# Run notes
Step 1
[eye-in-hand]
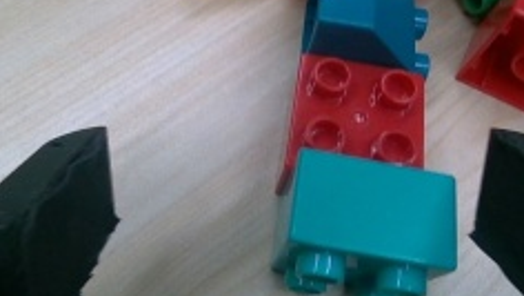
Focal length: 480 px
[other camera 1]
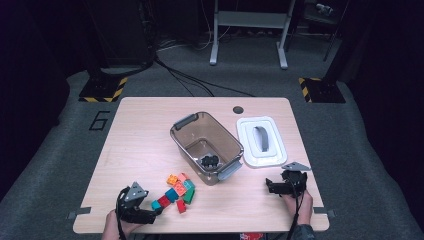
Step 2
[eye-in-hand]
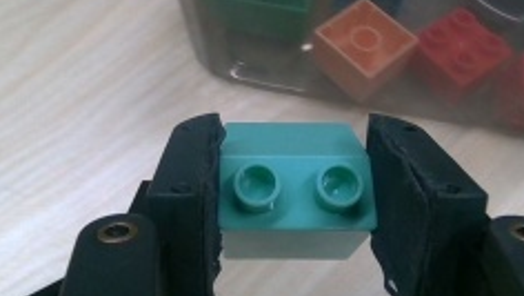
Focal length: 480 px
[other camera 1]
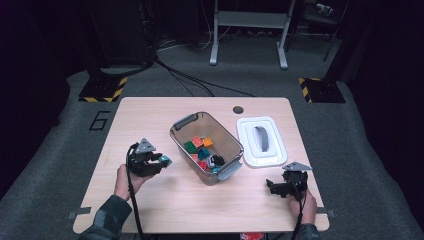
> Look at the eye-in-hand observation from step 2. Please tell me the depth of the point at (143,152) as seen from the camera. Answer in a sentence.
The distance from the camera to the point at (143,152) is 20.9 centimetres.
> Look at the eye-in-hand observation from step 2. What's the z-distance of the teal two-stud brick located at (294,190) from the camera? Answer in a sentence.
In camera coordinates, the teal two-stud brick located at (294,190) has a depth of 8.7 centimetres.
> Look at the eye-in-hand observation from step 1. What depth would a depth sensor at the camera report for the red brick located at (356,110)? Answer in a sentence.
The distance from the camera to the red brick located at (356,110) is 11.7 centimetres.
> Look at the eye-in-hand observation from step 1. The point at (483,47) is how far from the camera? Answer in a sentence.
The point at (483,47) lies at roughly 13.1 centimetres from the camera.
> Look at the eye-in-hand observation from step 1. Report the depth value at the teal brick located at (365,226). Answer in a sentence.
Measured from the camera, the teal brick located at (365,226) is 9.6 centimetres away.
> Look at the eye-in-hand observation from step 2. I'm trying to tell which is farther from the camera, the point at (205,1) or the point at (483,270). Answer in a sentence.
Between the point at (205,1) and the point at (483,270), the more distant from the lens is the point at (205,1).
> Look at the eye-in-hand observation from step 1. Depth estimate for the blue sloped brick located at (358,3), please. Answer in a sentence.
In camera coordinates, the blue sloped brick located at (358,3) has a depth of 11.3 centimetres.
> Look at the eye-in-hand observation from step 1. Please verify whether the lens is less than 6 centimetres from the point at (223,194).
No.
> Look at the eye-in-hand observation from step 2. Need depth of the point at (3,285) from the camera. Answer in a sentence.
The point at (3,285) has a depth from the camera of 18.2 centimetres.
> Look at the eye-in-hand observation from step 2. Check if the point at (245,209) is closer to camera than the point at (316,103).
Yes.
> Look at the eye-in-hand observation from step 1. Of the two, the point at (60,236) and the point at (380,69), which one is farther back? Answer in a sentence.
Of the point at (60,236) and the point at (380,69), the one with the larger depth is the point at (380,69).
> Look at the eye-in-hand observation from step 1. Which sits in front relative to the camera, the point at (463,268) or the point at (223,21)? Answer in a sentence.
Looking at the point at (463,268) and the point at (223,21), what sits nearer the lens is the point at (463,268).
